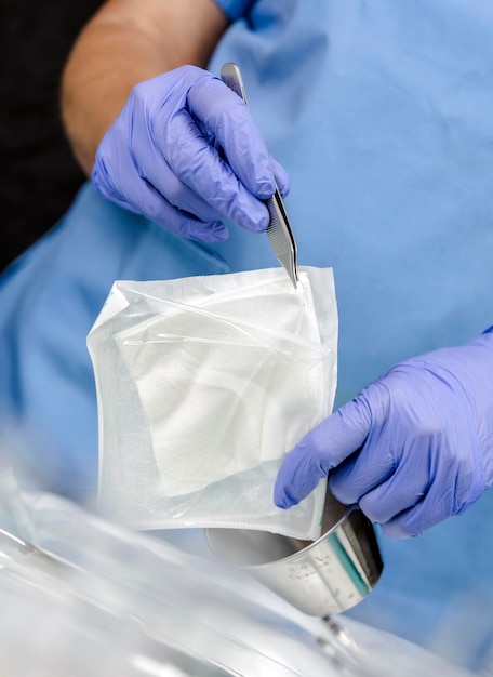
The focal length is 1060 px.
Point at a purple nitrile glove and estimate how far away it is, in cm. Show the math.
Position in the image: (187, 157)
Opposite edges: (118, 118), (267, 211)
Apparent size = sqrt((267 - 118)^2 + (211 - 118)^2) = 176 px
Physical size ≈ 10.5 cm
Distance = focal length * physical size / apparent size = 1060 * 10.5 / 176 = 63.2 cm
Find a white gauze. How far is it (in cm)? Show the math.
Position in the image: (226, 381)
Opposite edges: (155, 461), (308, 279)
Apparent size = sqrt((308 - 155)^2 + (461 - 279)^2) = 238 px
Physical size ≈ 12.6 cm
Distance = focal length * physical size / apparent size = 1060 * 12.6 / 238 = 56.1 cm
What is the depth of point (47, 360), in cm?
72.2
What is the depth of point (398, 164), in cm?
66.8
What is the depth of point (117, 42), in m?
0.793
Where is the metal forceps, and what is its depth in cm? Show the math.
Position in the image: (272, 203)
Opposite edges: (229, 63), (294, 286)
Apparent size = sqrt((294 - 229)^2 + (286 - 63)^2) = 232 px
Physical size ≈ 12.6 cm
Distance = focal length * physical size / apparent size = 1060 * 12.6 / 232 = 57.6 cm
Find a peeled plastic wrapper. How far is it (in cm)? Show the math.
Position in the image: (211, 397)
Opposite edges: (155, 527), (267, 269)
Apparent size = sqrt((267 - 155)^2 + (527 - 269)^2) = 281 px
Physical size ≈ 15.0 cm
Distance = focal length * physical size / apparent size = 1060 * 15.0 / 281 = 56.6 cm
